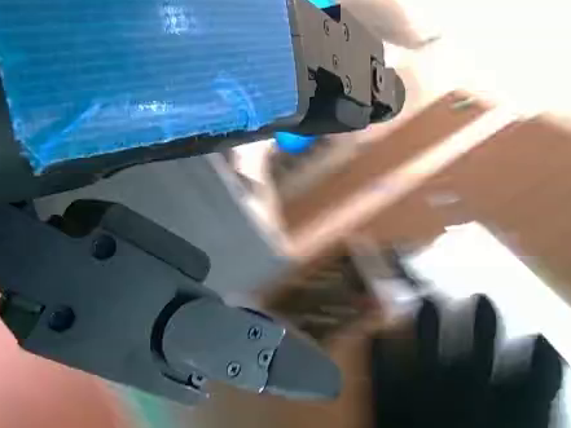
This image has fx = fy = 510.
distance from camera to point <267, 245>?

111.5 cm

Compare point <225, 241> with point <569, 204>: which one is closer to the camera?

point <225, 241>

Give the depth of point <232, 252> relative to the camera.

109.1 cm

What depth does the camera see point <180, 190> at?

103.3 cm

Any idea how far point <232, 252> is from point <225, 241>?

3.0 cm

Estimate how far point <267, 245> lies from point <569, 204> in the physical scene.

219.2 cm

